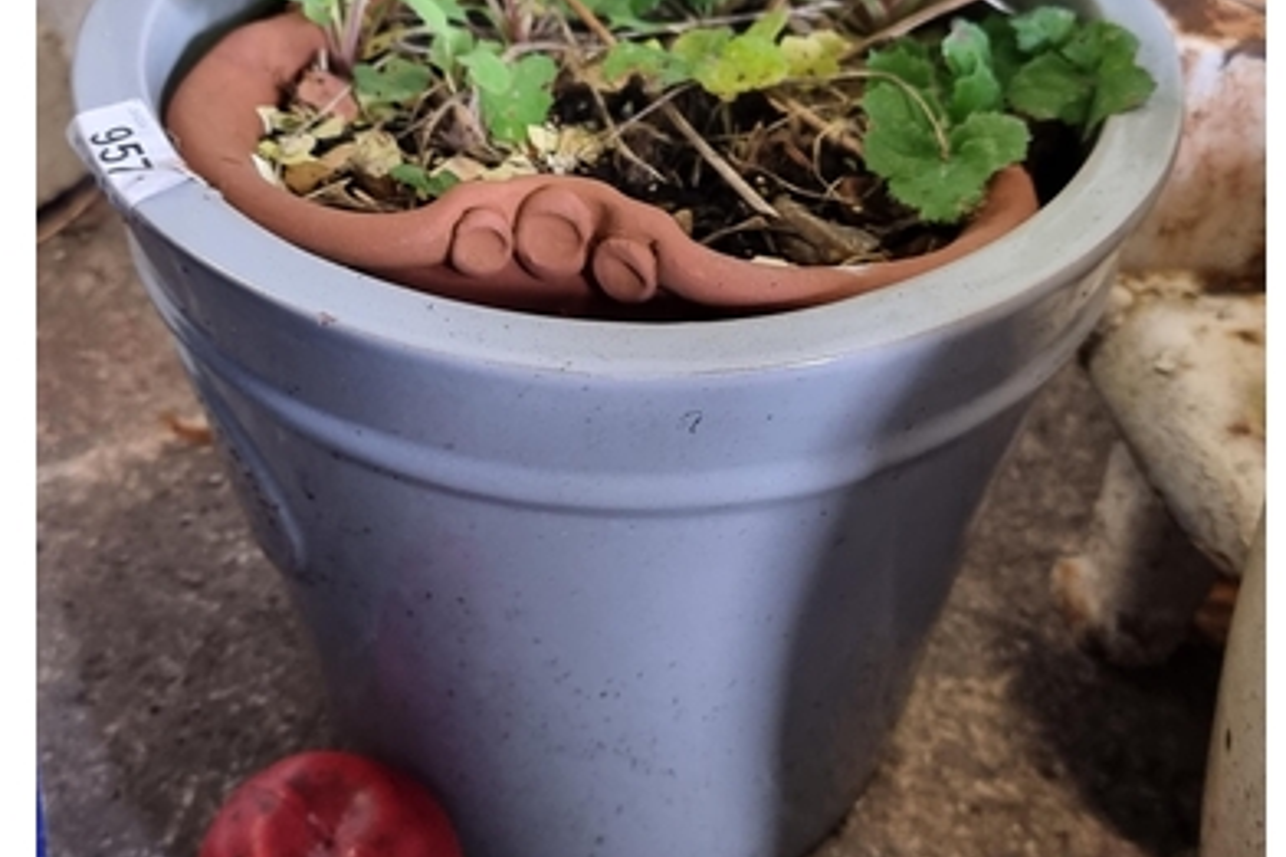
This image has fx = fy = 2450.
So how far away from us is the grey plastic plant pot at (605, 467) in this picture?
26.3 inches.
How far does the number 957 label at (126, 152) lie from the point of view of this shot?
27.4 inches.
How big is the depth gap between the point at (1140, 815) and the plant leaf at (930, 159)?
8.1 inches.
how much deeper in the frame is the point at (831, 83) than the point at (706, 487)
4.7 inches.
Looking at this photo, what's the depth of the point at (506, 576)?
28.3 inches.
